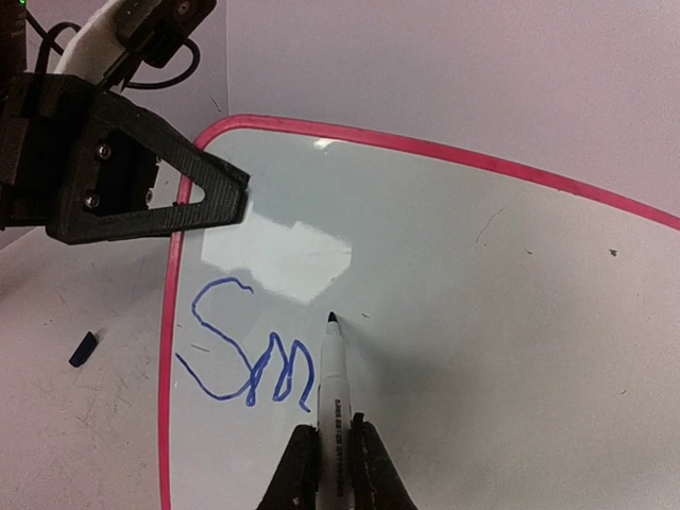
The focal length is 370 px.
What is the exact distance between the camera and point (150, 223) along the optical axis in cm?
13.5

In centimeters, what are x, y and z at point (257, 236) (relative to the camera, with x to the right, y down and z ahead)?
(-2.9, -0.8, 14.3)

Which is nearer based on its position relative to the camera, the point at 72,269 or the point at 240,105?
the point at 72,269

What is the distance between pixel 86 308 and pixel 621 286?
485 mm

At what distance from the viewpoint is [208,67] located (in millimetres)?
689

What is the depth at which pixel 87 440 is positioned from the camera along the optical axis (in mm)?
251

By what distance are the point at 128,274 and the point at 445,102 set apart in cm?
50.9

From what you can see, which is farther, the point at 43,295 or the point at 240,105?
the point at 240,105

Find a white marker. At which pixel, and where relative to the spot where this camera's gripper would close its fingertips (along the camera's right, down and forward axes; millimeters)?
(334, 388), offset (-2, -11, 13)

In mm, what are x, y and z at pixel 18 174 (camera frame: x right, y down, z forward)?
(-121, -31, 103)

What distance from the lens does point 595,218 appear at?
0.409 feet

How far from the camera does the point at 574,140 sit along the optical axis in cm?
41.4

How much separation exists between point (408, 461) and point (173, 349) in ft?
0.381

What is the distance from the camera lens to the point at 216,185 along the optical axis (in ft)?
0.447

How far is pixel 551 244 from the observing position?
0.129 meters

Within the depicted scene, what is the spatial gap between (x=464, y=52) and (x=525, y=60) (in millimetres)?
88

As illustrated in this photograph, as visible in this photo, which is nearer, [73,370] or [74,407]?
[74,407]

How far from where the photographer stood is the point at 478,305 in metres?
0.135
